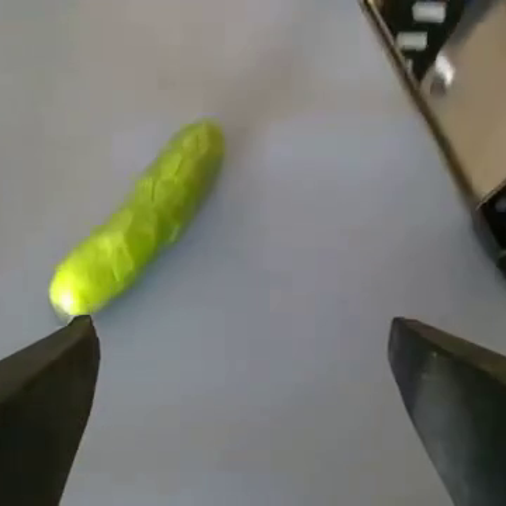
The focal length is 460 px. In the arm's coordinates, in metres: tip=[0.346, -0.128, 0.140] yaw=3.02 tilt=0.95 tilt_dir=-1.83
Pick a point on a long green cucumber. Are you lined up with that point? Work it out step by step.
Long green cucumber: pixel (104, 264)
Going straight down, the gripper lands at: (176, 454)
Offset right in the picture ≈ -0.046 m
Offset up in the picture ≈ 0.084 m
Picture right, in the arm's axes = (cos(yaw), sin(yaw)) = (cos(3.02), sin(3.02)) = (-0.993, 0.121)
Picture up, in the arm's axes = (-sin(yaw), cos(yaw)) = (-0.121, -0.993)
Move = offset right × picture right + offset up × picture up = -0.046 × (-0.993, 0.121) + 0.084 × (-0.121, -0.993) = (0.036, -0.089) m
Goal = tip + move = (0.346, -0.128) + (0.036, -0.089) = (0.382, -0.217) m
Length of the move = √(0.036² + (-0.089)²) = 0.096 m
Lined up (within 0.02 m)? 0.096 ≥ 0.02, so no
